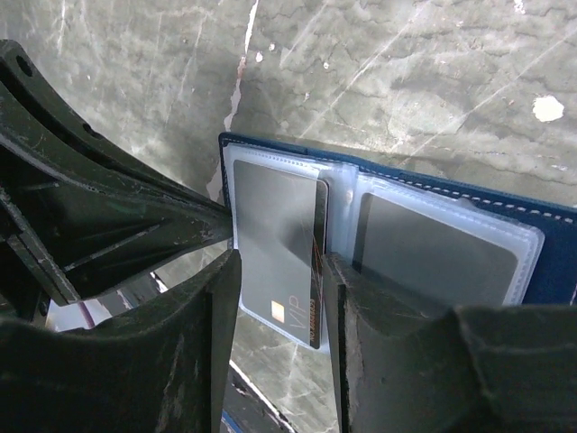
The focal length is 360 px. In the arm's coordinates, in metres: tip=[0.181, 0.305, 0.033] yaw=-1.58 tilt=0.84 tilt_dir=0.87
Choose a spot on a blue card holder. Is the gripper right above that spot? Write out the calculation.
Blue card holder: pixel (554, 280)
Spot straight below the gripper: (301, 246)
Offset right in the picture ≈ 0.089 m
Offset up in the picture ≈ 0.017 m, ignoring height (the point only appears below the landing spot because of the viewpoint)
Picture right, in the arm's axes = (cos(yaw), sin(yaw)) = (cos(-1.58), sin(-1.58)) = (-0.009, -1.000)
Picture up, in the arm's axes = (-sin(yaw), cos(yaw)) = (1.000, -0.009)
Move = offset right × picture right + offset up × picture up = 0.089 × (-0.009, -1.000) + 0.017 × (1.000, -0.009) = (0.016, -0.089) m
Target = tip + move = (0.181, 0.305) + (0.016, -0.089) = (0.197, 0.216) m
Distance to move = √(0.016² + (-0.089)²) = 0.090 m
Lined up (within 0.02 m)? 0.090 ≥ 0.02, so no
